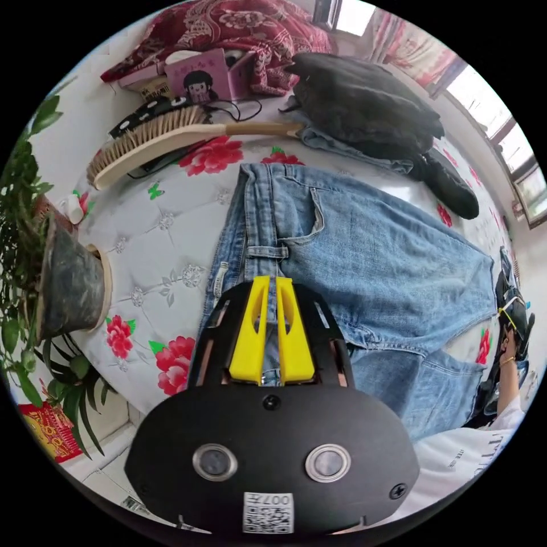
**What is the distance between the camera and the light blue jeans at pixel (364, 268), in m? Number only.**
0.249

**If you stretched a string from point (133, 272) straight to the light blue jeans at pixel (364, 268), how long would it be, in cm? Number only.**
44.7

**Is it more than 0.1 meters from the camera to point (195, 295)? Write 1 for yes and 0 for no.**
1

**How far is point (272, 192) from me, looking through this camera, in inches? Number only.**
9.6

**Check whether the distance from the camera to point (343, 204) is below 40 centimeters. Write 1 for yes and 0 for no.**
1

